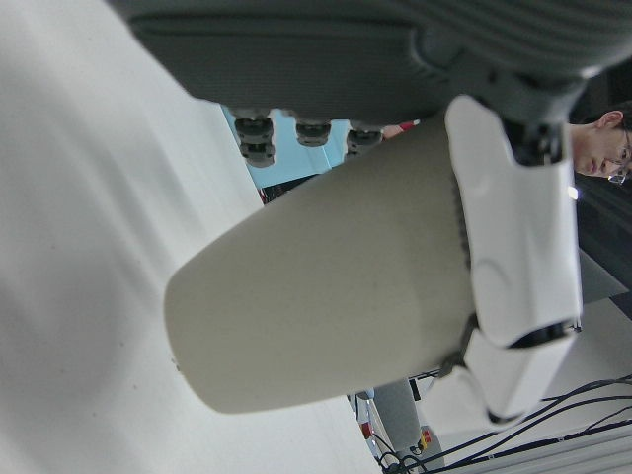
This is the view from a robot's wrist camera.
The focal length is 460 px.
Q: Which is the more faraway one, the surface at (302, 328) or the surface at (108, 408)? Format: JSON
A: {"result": "surface at (108, 408)"}
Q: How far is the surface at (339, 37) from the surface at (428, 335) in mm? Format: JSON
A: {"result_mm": 64}
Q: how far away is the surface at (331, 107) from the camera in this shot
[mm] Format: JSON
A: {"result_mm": 95}
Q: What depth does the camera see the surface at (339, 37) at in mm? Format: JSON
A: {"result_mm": 75}
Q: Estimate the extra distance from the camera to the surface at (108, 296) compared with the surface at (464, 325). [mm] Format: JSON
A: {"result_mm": 101}
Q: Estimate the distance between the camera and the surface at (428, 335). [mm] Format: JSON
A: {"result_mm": 101}
